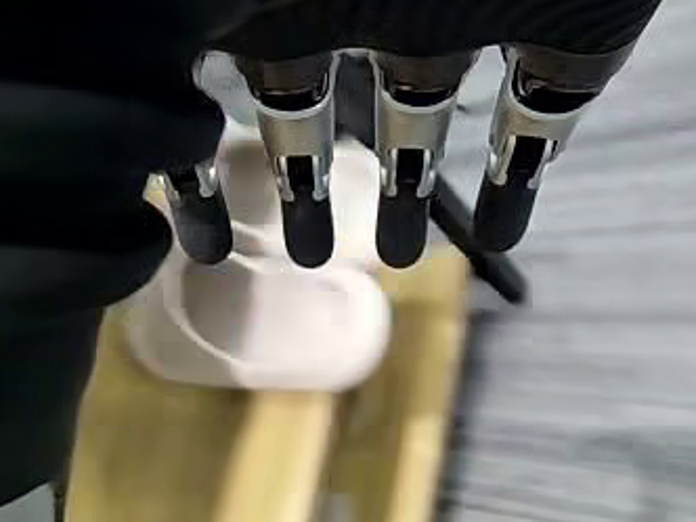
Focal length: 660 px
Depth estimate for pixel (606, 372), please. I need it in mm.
640 millimeters
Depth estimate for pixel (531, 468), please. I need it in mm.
631 millimeters
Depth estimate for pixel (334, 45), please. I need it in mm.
90 millimeters
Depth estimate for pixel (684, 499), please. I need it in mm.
557 millimeters
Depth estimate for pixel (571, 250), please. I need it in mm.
722 millimeters
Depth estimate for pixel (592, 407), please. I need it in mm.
631 millimeters
